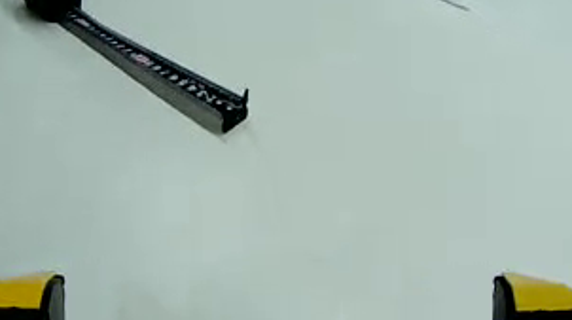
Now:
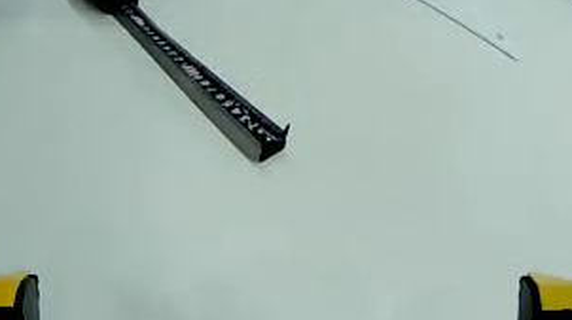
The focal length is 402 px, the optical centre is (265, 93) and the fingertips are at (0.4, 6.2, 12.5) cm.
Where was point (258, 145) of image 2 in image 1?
[220, 115]
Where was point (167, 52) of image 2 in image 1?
[115, 46]
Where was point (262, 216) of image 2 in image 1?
[233, 186]
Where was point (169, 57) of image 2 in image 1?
[117, 51]
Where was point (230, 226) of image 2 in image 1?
[201, 200]
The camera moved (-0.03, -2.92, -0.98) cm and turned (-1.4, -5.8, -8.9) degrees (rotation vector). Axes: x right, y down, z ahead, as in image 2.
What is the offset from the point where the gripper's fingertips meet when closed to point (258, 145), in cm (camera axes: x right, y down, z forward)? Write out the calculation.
Same point in image 1: (220, 115)
Lens distortion: small
Corrected for the turn = (220, 115) rotated by (1.4, 5.8, 8.9) degrees = (259, 101)
Disparity in y = 101 - 145 = -44 px
Pixels from centre = 101 - 93 = 8 px
Depth = (focal length * move down - pixels from centre * move ahead) / disparity = (402 * (-2.92) - 8 * (-0.98)) / (-44) = (-1173.84 - (-7.84)) / (-44) = -1166 / (-44) = 26.5 cm
Right of the camera = (x - centre x) * depth / focal length = (258 - 265) * 26.5 / 402 = -0.5 cm
Down from the camera = (y - centre y) * depth / focal length = (145 - 93) * 26.5 / 402 = 3.4 cm
From the fingertips = (right, down, depth) - fingertips = (-0.5, 3.4, 26.5) - (0.4, 6.2, 12.5) = (-0.9, -2.8, 14.0) cm
If I closed now, would that point be between the fingertips? no
